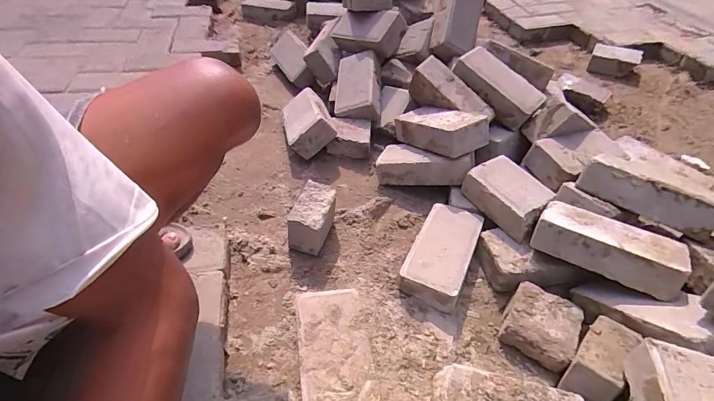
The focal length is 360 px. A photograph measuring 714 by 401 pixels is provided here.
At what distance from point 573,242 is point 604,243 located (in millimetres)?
43

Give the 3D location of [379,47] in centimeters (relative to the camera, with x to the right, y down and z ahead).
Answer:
(6.1, -42.0, 98.0)

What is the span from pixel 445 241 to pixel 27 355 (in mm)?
602

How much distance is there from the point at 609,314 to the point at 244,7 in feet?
5.082

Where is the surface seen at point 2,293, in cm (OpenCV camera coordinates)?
(-20.1, 5.2, 20.3)

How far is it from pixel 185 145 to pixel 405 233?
0.503 m

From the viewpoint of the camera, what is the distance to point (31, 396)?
40.2cm

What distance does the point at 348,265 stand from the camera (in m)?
0.703

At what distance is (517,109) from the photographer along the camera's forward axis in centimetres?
77.3

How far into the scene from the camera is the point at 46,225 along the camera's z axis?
20.8 cm

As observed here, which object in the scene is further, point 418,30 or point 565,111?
point 418,30

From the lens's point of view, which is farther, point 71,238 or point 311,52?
point 311,52

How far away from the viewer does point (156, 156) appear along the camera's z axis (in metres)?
0.355

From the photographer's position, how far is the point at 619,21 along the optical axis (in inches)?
51.29

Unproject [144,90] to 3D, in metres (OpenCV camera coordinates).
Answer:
(-0.213, -0.110, 0.360)

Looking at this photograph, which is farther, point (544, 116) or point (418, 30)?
point (418, 30)

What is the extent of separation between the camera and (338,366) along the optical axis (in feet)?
1.671

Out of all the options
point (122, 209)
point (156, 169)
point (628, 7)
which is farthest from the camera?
point (628, 7)

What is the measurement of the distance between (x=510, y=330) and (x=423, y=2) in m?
0.901

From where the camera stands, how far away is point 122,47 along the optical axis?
1131 mm

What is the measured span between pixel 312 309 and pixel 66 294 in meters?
0.380

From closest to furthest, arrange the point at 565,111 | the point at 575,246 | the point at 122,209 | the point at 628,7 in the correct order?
the point at 122,209
the point at 575,246
the point at 565,111
the point at 628,7

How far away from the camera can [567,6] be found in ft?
4.684
